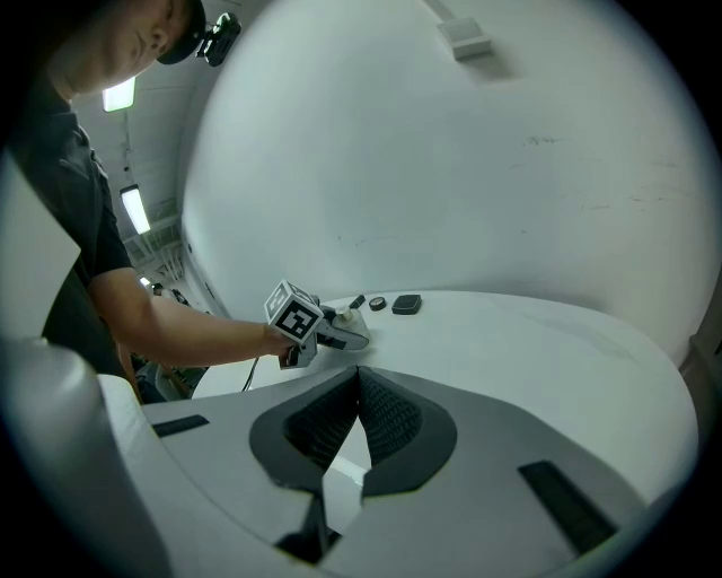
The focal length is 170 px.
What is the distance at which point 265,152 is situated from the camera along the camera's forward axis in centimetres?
51.8

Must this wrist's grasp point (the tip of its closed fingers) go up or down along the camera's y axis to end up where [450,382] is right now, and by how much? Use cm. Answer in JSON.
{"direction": "down", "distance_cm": 9.4}

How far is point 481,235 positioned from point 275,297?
46.0 cm

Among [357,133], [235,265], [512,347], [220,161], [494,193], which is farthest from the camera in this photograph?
[235,265]

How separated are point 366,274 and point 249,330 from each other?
0.393m

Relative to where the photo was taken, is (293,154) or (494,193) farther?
(293,154)

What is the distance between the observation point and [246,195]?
2.287 ft

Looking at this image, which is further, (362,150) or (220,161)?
(220,161)

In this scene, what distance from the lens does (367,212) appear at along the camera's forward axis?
0.464 meters

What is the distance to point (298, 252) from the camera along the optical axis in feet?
2.278

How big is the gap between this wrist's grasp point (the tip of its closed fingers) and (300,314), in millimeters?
181

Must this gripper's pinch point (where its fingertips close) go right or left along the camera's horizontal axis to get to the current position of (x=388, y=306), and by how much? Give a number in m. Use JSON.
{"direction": "right", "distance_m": 0.086}

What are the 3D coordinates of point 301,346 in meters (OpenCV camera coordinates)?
(-0.108, 0.108, 0.292)

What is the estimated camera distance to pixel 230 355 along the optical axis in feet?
0.804

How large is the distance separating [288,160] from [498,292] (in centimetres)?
77.8

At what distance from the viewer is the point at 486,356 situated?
0.770 ft

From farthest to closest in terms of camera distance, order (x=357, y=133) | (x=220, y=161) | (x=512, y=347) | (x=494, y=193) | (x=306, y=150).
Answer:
(x=220, y=161) > (x=306, y=150) > (x=357, y=133) > (x=494, y=193) > (x=512, y=347)

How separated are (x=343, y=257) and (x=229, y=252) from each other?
1115 mm

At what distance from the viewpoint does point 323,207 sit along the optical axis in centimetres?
52.5

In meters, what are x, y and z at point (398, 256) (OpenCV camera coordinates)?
(0.109, -0.087, 0.484)

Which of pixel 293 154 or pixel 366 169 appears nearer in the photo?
pixel 366 169

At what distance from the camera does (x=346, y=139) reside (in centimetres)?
37.7

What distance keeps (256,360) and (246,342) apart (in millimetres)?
271

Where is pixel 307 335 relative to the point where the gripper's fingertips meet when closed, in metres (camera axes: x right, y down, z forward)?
(-0.084, 0.031, 0.170)

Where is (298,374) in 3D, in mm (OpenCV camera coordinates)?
(-147, 205, 359)

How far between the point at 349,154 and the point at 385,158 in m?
0.108

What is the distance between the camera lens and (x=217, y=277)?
170.3 cm
